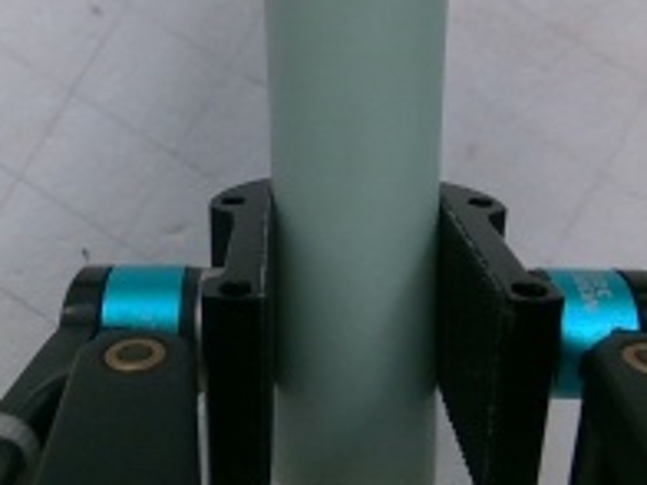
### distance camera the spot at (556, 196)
approximately 5.2 inches

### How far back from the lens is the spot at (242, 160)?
approximately 5.1 inches

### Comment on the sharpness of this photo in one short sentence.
The photo is rather soft and lacks fine detail.

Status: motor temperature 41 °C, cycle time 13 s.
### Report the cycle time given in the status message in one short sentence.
The cycle time is 13 s.

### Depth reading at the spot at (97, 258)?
approximately 5.0 inches

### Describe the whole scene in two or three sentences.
A smooth, pale green cylindrical object stands upright in the frame between two black gripper jaws. The gripper has black linkages with bright blue metallic parts on both sides. Behind it is a light grey floor with thin lines that look like tile seams.

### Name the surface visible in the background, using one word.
Floor

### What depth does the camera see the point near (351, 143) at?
approximately 3.4 inches

